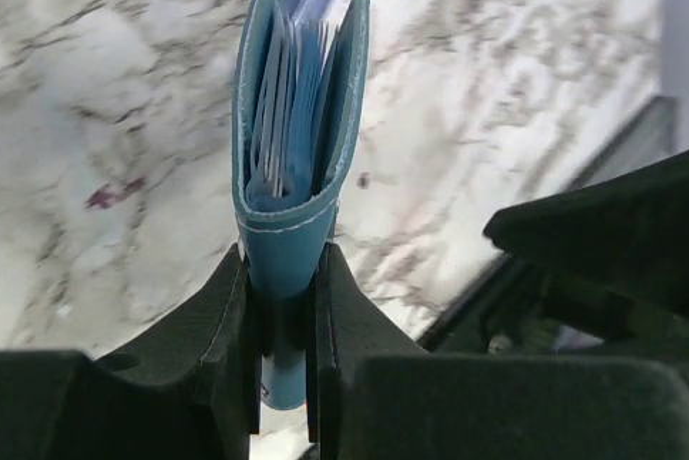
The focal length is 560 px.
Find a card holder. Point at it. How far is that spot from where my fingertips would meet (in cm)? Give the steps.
Where the fingertips would meet: pixel (288, 255), depth ≈ 14.9 cm
Card holder: pixel (301, 71), depth ≈ 11.7 cm
Ahead = object depth − fingertip depth = 11.7 − 14.9 = -3.2 cm
Right of the fingertips ≈ 0.4 cm
Down from the fingertips ≈ -4.3 cm
Distance = √(ahead² + right² + down²) = √((-3.2)² + 0.4² + (-4.3)²) = 5.4 cm
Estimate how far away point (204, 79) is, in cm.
23.9
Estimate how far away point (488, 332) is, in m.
0.455
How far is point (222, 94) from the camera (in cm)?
24.7
